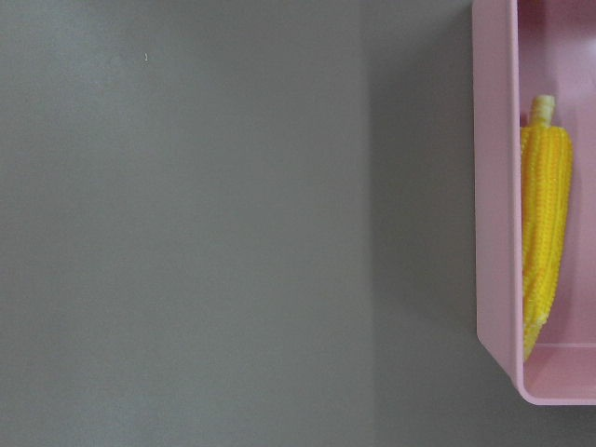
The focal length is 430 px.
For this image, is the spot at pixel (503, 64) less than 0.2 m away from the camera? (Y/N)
N.

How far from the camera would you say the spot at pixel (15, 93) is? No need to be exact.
About 0.39 m.

